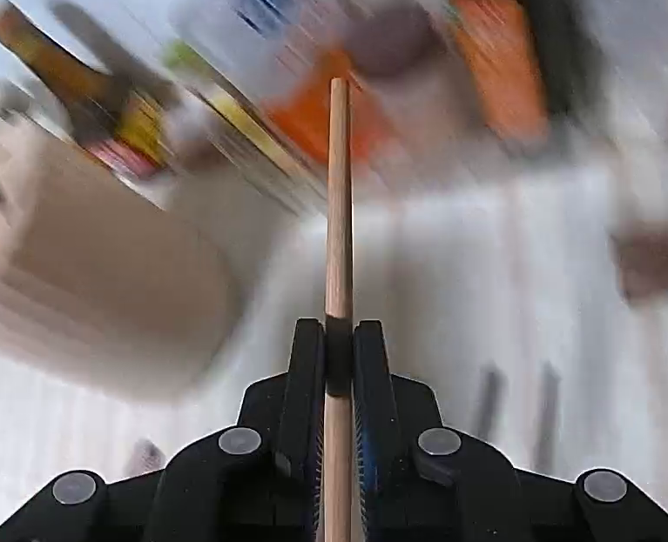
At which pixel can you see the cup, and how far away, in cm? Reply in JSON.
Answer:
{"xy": [97, 295], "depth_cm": 29.5}

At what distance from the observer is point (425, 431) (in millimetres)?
84

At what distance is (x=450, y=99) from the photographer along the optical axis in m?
0.306

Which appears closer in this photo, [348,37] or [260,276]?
[348,37]

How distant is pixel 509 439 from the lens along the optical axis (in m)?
0.287

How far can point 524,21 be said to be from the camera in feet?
0.748

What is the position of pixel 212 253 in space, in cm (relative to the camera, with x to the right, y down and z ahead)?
(-9.3, -1.2, 41.0)

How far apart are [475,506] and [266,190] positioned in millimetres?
397

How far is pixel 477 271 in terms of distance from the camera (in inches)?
13.22

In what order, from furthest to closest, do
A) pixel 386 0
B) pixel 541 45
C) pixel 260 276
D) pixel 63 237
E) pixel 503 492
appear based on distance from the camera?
pixel 260 276, pixel 386 0, pixel 63 237, pixel 541 45, pixel 503 492

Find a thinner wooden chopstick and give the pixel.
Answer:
(339, 199)

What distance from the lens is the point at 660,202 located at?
29.2cm

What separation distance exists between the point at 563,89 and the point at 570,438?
0.196m

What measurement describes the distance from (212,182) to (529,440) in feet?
1.123

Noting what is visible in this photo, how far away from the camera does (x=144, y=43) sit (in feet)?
1.435

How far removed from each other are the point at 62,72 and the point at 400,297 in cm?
33.8

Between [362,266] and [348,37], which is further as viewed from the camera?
[362,266]

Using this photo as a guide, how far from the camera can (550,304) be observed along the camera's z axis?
1.005 feet

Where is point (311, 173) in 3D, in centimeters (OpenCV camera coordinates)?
(-1.6, -6.9, 37.8)
